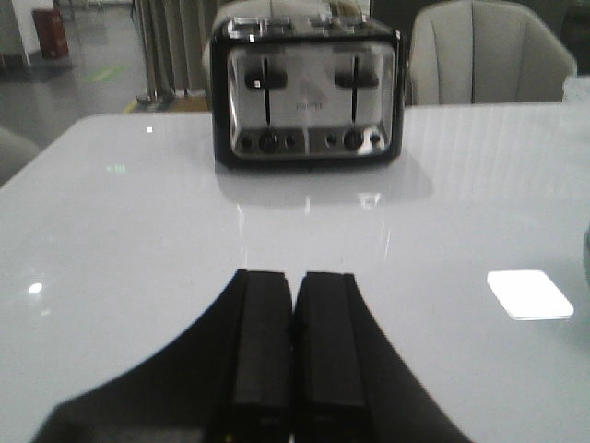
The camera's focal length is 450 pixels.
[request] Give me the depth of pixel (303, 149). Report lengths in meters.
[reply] 0.612
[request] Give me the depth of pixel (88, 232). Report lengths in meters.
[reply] 0.497
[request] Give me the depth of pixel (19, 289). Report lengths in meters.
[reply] 0.408
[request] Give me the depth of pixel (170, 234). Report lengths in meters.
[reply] 0.490
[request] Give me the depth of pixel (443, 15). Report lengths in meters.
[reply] 1.315
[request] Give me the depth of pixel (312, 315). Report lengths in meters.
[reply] 0.094
